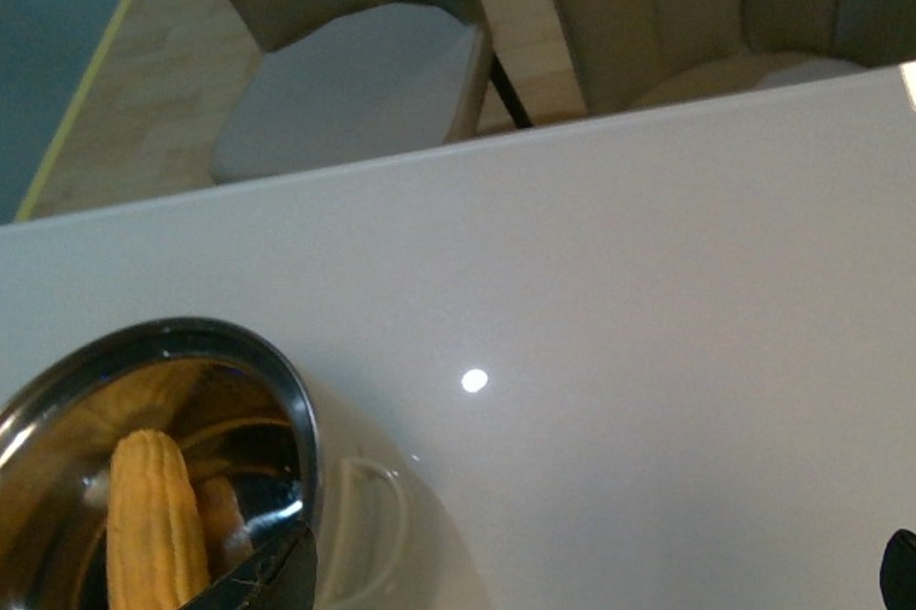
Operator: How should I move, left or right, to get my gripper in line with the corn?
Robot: Pretty sure it's left.
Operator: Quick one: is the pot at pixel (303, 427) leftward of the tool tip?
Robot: yes
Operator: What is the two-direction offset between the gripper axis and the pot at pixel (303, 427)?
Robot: Shift 120 millimetres left and 104 millimetres down.
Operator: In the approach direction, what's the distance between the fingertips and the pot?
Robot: It's 195 millimetres.
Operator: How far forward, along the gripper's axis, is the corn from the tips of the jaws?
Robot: It's 200 millimetres.
